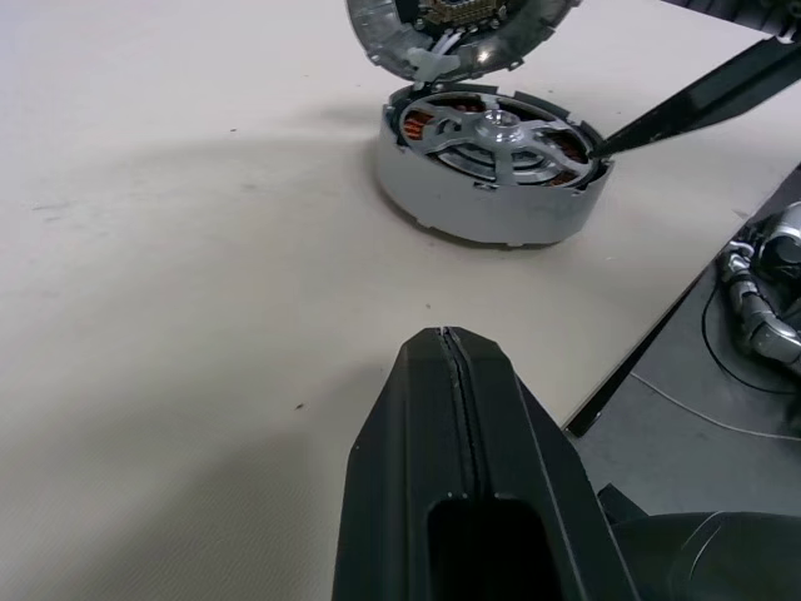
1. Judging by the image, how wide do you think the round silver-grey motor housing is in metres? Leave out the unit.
0.09
